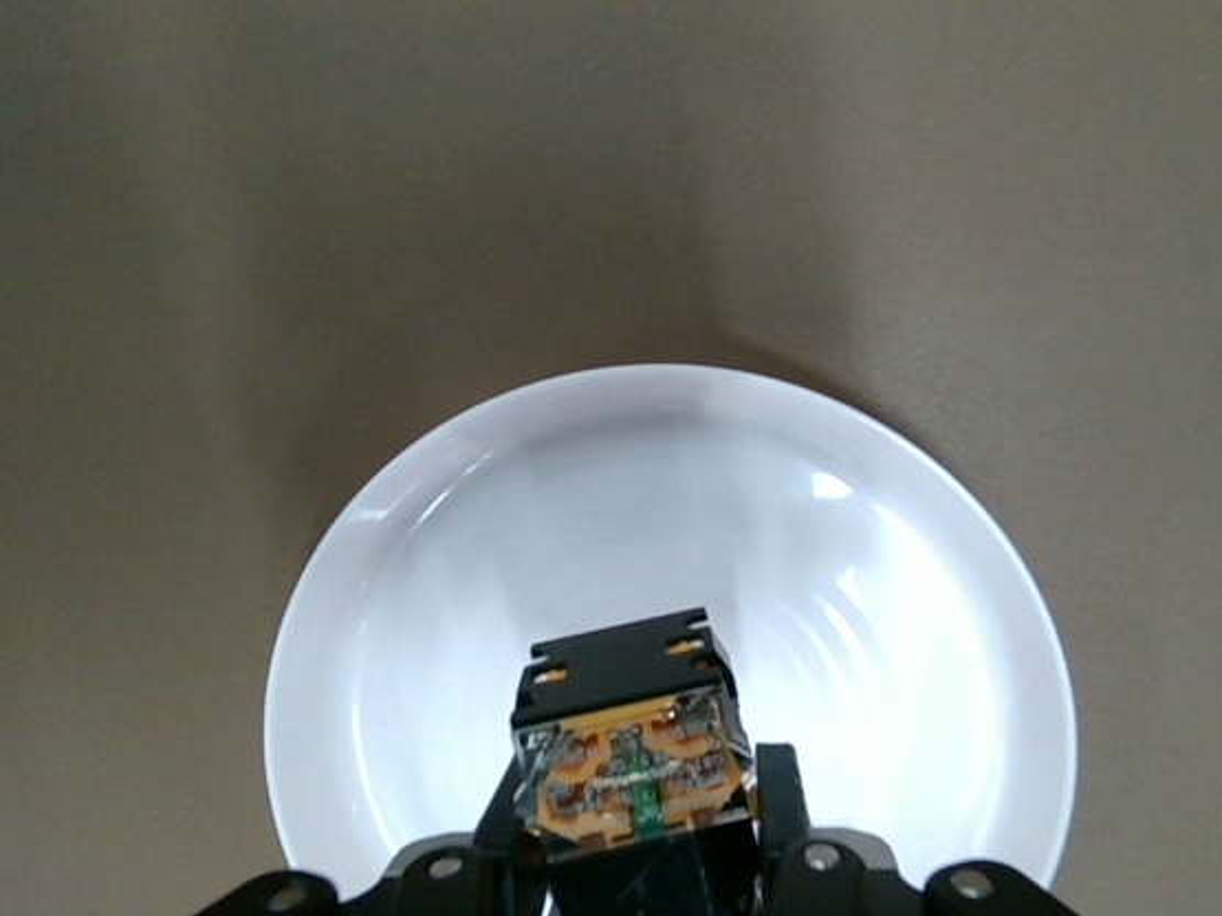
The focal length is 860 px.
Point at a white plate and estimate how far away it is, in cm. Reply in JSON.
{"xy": [595, 498], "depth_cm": 19.8}
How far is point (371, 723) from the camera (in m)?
0.21
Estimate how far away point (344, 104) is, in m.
0.19
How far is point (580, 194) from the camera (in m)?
0.19
